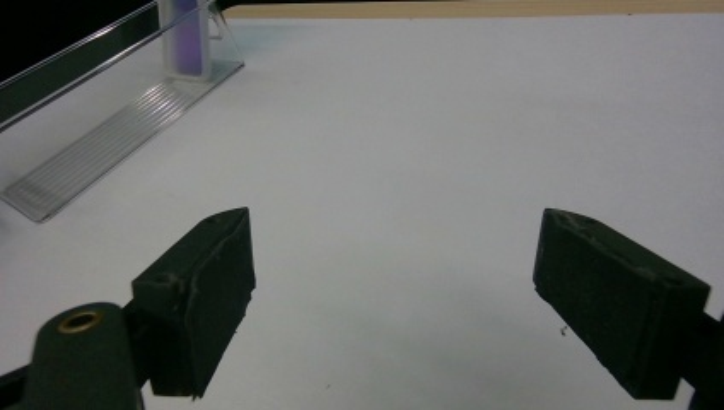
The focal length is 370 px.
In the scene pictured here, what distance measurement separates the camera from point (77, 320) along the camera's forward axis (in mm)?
60

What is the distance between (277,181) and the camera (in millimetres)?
266

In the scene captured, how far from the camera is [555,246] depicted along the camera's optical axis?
0.301ft

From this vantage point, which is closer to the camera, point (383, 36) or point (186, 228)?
point (186, 228)

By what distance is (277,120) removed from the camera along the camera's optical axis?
0.321m

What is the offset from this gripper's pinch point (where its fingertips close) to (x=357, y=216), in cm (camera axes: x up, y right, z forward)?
(-0.1, -1.1, 11.5)

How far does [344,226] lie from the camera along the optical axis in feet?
0.735

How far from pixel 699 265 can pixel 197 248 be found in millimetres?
203

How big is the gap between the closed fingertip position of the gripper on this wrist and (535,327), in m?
0.095

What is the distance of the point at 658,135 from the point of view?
21.7 centimetres

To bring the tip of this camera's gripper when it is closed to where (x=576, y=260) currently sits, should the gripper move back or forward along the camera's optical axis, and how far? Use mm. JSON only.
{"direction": "back", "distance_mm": 28}

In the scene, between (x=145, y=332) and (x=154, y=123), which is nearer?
(x=145, y=332)

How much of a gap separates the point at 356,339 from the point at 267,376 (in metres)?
0.044

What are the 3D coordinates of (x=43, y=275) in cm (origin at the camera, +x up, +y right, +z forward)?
(-4.9, -21.8, 25.2)

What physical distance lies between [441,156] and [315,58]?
0.695 feet

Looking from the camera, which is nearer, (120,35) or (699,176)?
(699,176)

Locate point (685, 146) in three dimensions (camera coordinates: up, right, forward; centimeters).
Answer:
(3.3, 18.3, 20.7)

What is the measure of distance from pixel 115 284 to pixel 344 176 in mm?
160

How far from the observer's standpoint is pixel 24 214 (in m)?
0.307

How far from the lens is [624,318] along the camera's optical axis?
0.235 ft

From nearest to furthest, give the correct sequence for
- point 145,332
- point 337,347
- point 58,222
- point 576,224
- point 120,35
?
point 145,332
point 576,224
point 337,347
point 58,222
point 120,35

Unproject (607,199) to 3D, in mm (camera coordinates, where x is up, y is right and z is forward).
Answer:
(3, 131, 196)

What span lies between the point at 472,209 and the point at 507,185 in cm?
2.7

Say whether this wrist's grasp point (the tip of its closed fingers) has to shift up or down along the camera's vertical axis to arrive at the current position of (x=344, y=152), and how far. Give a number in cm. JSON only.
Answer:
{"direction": "up", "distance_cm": 4.4}

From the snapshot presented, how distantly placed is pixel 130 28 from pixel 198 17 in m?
0.064

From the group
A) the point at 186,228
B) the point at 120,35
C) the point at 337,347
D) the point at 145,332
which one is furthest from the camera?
the point at 120,35

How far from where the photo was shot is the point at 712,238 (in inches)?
6.67
